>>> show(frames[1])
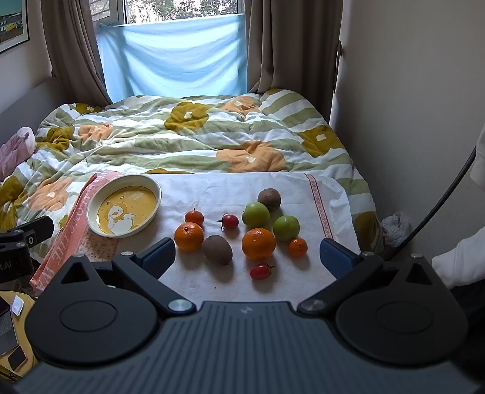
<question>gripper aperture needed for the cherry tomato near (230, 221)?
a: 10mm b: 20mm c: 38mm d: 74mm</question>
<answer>c</answer>
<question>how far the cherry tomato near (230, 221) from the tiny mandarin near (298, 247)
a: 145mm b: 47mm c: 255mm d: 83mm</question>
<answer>a</answer>
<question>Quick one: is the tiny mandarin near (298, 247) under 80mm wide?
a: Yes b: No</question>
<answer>a</answer>
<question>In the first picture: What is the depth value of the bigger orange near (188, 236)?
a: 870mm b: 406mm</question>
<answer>b</answer>
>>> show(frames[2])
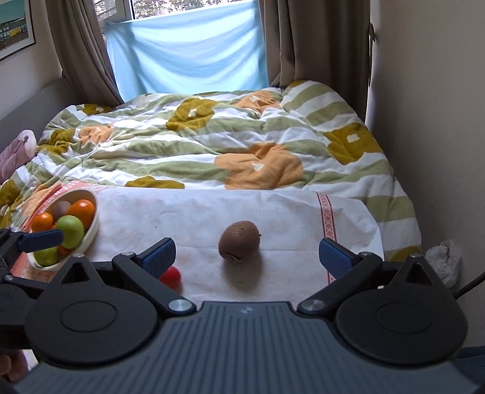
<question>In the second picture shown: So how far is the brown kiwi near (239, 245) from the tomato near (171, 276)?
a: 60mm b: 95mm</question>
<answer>b</answer>
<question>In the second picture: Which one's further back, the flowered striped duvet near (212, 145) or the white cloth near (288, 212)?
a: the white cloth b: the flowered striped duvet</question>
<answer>b</answer>
